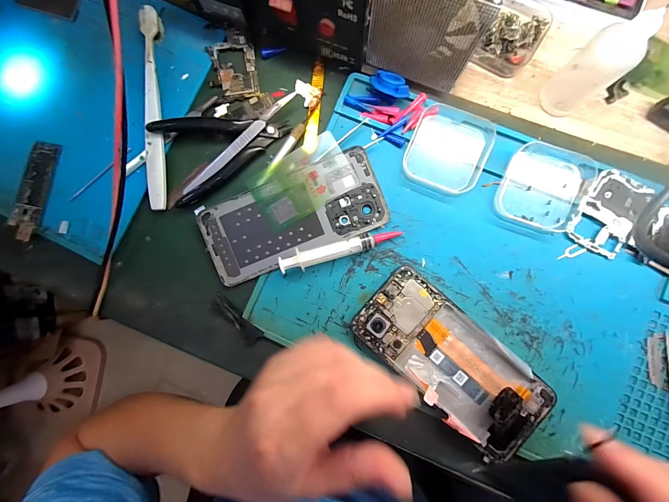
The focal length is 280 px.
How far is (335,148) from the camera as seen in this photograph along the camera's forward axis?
0.243m

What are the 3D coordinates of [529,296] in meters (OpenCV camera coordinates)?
(0.163, 0.038, 0.236)

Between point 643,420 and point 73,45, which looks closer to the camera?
point 643,420

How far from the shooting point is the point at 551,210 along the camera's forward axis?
0.775 ft

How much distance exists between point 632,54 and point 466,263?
175 mm

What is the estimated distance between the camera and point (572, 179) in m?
0.233

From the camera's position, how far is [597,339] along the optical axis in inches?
9.03

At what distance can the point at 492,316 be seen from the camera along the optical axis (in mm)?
236

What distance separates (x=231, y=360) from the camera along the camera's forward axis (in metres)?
0.245

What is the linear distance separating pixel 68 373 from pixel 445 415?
1.261 meters

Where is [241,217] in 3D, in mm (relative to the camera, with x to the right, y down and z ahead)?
(-81, -29, 246)

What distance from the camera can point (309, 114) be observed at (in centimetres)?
25.9

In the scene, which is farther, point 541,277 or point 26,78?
point 26,78

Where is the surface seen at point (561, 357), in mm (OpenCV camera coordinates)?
(185, 87, 230)

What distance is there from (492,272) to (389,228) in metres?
0.094

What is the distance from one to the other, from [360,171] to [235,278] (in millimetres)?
144

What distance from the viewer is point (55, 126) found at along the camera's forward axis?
0.265 meters

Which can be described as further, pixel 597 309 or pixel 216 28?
pixel 216 28

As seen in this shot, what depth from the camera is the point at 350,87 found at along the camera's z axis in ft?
0.835

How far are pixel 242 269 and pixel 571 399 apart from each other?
0.955ft

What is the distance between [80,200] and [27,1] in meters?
0.202
